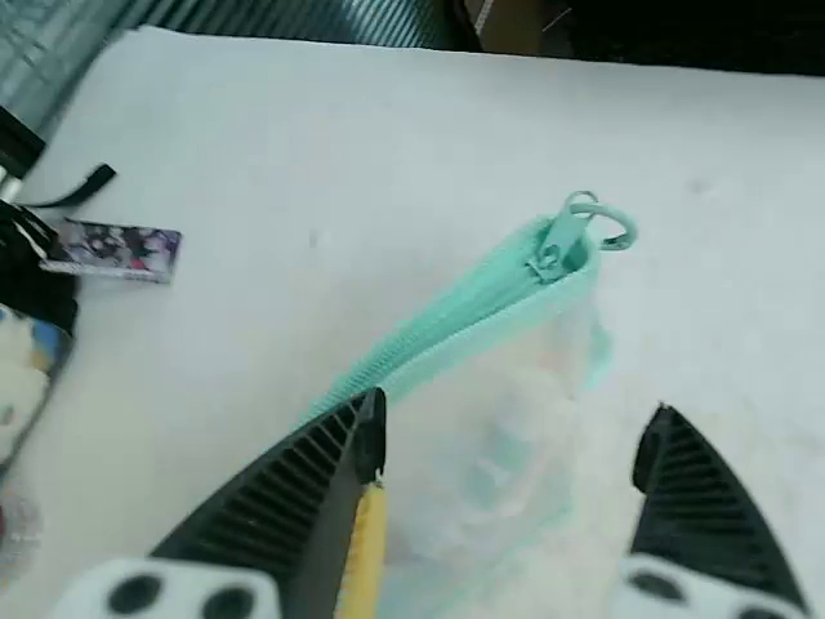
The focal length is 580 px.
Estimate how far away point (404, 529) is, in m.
0.353
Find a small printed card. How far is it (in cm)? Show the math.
Position in the image: (114, 246)
Edges: (59, 245), (176, 258)
Size in the image = √((176 - 59)² + (258 - 245)²) = 118 px
Real size ≈ 9.5 cm
Depth = focal length × real size / size in the image = 580 × 9.5 / 118 = 46.7 cm
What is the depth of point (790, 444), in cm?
31.2
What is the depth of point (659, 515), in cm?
9.1
